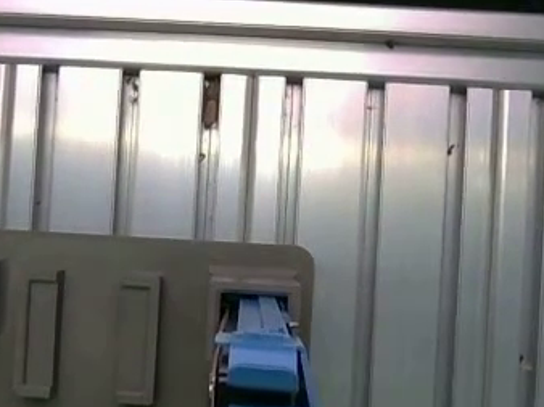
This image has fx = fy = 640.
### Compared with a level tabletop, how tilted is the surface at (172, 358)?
about 4°

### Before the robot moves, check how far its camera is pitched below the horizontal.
about 87°

